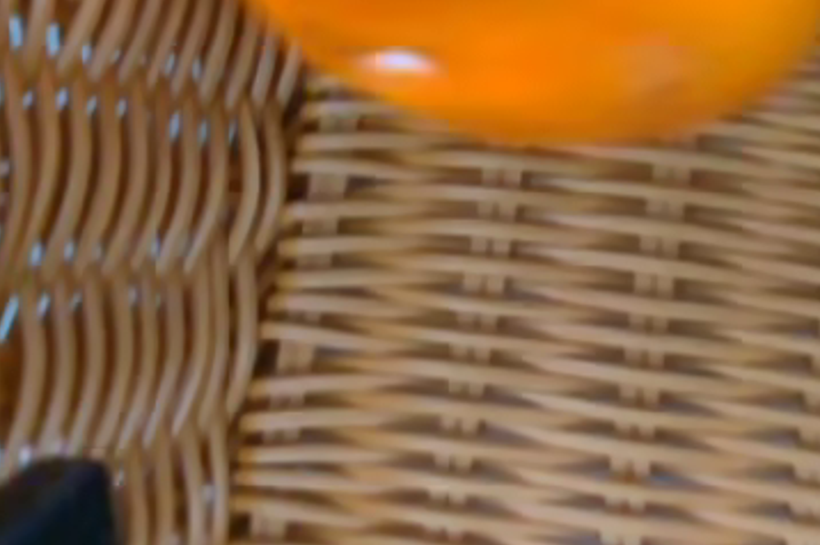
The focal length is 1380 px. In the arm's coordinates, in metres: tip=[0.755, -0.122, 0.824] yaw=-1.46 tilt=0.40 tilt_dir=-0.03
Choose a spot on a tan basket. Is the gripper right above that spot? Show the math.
Tan basket: pixel (475, 498)
Where the gripper would land: (585, 369)
Error right in the picture ≈ -0.017 m
Error up in the picture ≈ -0.020 m
Picture right, in the arm's axes = (cos(yaw), sin(yaw)) = (cos(-1.46), sin(-1.46)) = (0.111, -0.994)
Picture up, in the arm's axes = (-sin(yaw), cos(yaw)) = (0.994, 0.111)
Move = error right × picture right + error up × picture up = -0.017 × (0.111, -0.994) + (-0.020) × (0.994, 0.111) = (-0.022, 0.015) m
New position = tip + move = (0.755, -0.122) + (-0.022, 0.015) = (0.733, -0.107) m
Distance to move = √((-0.022)² + 0.015²) = 0.027 m
Lined up (within 0.02 m)? 0.027 ≥ 0.02, so no
